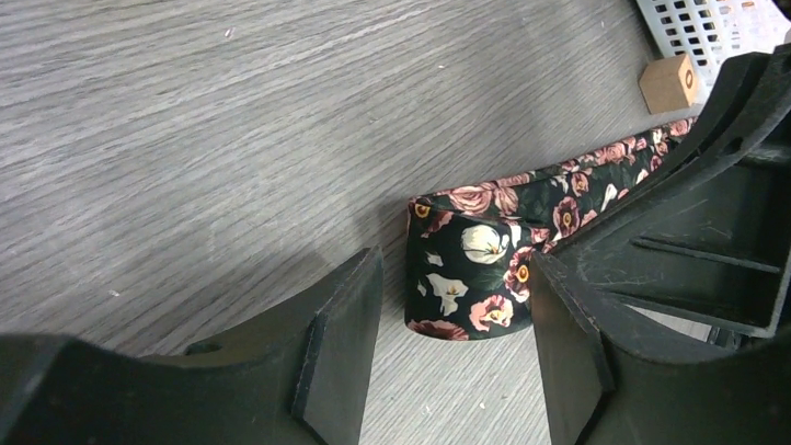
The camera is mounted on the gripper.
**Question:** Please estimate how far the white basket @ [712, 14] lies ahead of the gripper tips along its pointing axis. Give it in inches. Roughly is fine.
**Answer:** 8 inches

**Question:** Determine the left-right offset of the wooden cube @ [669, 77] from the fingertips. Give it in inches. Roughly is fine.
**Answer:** Right: 6 inches

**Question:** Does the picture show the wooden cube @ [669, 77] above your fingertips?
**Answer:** Yes

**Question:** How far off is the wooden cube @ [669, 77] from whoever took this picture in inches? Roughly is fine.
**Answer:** 13 inches

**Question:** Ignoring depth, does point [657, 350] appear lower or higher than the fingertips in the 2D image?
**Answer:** Lower

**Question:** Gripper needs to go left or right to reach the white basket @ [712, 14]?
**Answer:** Right

